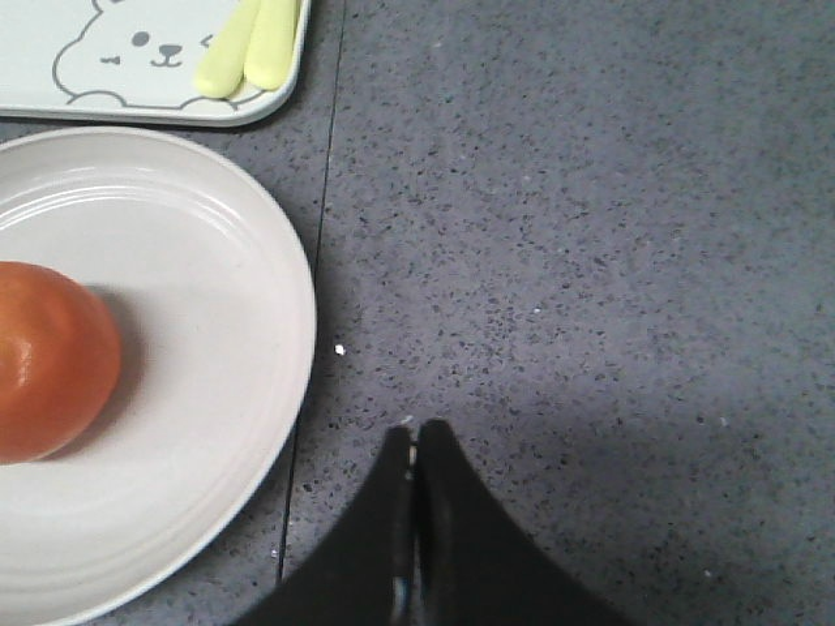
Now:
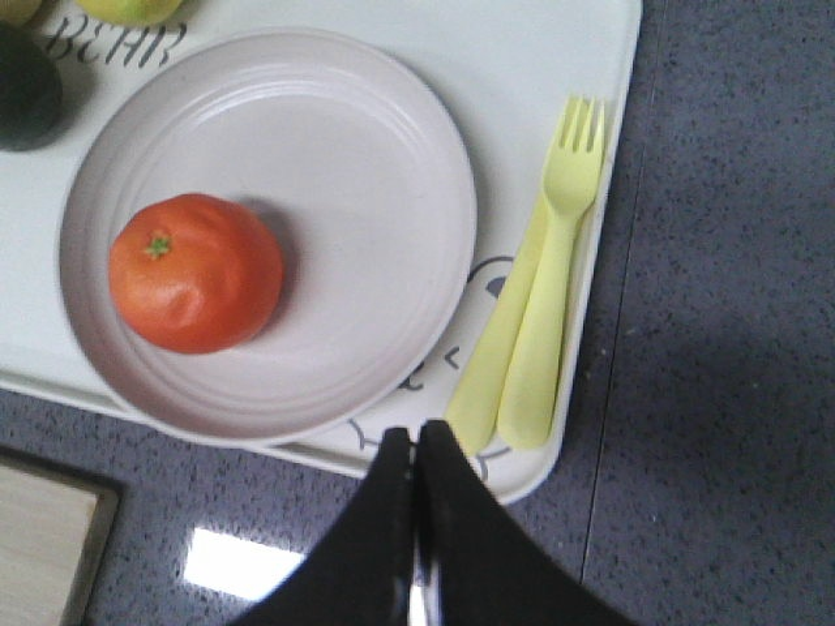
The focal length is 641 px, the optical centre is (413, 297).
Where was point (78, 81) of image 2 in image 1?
out of view
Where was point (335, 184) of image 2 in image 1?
out of view
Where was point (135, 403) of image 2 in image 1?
out of view
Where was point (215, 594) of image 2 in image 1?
out of view
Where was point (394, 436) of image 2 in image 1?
on the gripper
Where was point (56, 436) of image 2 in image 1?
out of view
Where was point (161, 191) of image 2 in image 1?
out of view
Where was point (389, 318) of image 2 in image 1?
[153, 24]
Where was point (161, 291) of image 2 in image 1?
out of view
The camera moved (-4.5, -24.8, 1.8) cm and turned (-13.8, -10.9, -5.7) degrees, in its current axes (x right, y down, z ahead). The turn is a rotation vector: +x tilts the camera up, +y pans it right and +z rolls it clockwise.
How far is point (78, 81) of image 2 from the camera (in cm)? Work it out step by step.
Match in image 1: out of view, so can't triangulate
Estimated depth ≈ 35.7 cm
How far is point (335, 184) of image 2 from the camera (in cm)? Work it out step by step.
Match in image 1: out of view, so can't triangulate
Estimated depth ≈ 32.1 cm
